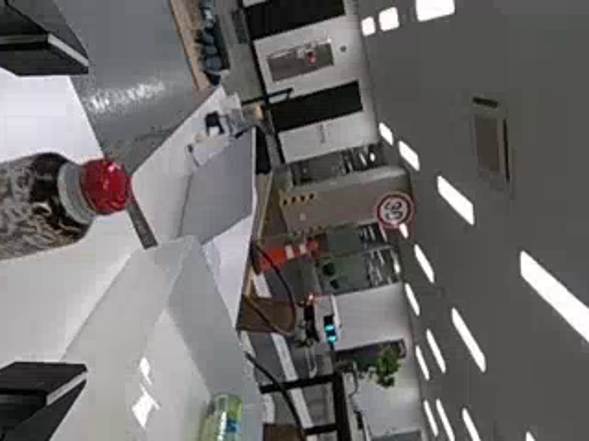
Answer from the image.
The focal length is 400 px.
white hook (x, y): no white hook in this image
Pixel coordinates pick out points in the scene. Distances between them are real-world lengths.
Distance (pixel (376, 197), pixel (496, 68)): 437 centimeters
